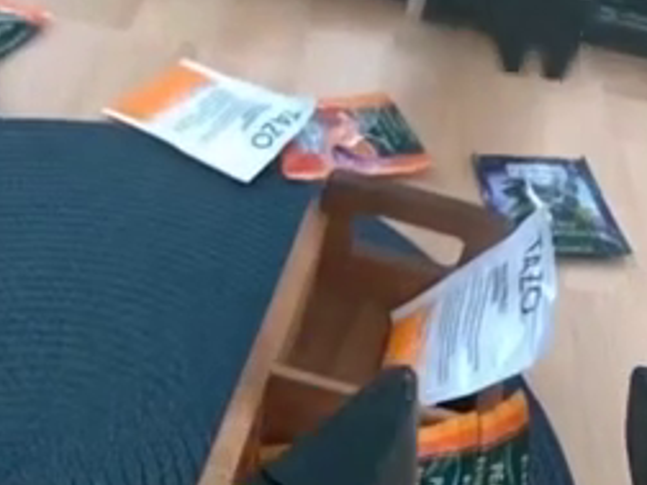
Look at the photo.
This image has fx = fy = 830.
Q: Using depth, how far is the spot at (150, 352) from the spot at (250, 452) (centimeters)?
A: 7.9
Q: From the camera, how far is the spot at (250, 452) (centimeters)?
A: 24.5
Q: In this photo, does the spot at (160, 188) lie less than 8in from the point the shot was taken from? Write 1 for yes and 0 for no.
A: 0
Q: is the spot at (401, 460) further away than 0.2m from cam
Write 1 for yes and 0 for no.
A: 0
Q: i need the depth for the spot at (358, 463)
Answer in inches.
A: 3.1
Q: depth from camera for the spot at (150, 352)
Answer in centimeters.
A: 31.0
